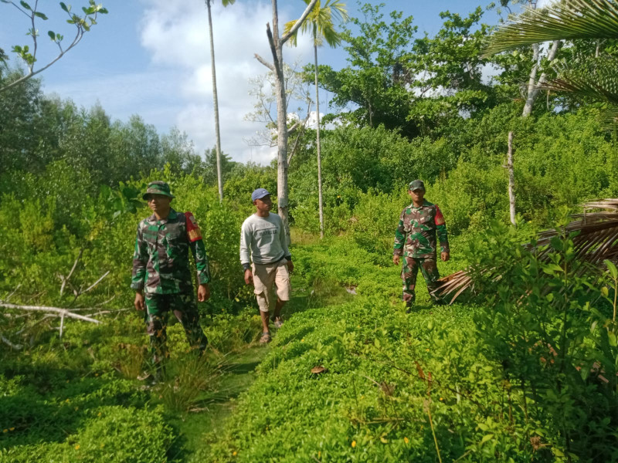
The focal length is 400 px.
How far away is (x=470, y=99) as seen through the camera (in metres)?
23.9

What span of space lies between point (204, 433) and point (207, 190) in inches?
196

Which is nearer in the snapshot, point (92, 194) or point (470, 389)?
point (470, 389)

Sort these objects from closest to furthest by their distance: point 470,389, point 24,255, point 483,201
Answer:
point 470,389 < point 24,255 < point 483,201

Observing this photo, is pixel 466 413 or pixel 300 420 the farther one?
pixel 300 420

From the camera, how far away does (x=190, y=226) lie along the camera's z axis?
4461 millimetres

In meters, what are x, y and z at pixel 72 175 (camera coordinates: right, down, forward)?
(-10.19, -2.41, 17.08)

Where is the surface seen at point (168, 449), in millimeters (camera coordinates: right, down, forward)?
(-1134, 1756, 3193)

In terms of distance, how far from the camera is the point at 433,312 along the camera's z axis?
5.74m

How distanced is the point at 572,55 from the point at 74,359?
745 cm

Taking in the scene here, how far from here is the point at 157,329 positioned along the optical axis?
432 centimetres

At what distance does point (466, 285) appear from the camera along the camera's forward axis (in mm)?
4816

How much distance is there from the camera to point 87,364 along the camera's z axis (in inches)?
187

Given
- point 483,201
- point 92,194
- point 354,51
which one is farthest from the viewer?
point 354,51

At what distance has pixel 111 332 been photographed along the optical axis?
5582mm

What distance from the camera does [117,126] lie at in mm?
32625

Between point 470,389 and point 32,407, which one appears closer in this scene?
point 470,389

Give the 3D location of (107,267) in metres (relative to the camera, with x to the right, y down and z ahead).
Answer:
(-3.06, 0.55, 6.04)

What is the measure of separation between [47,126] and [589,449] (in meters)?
28.1

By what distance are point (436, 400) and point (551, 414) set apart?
1.18 metres

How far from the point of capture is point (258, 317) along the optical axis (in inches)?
241

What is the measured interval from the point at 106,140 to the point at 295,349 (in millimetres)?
27590

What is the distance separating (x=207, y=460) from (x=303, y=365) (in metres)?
1.35
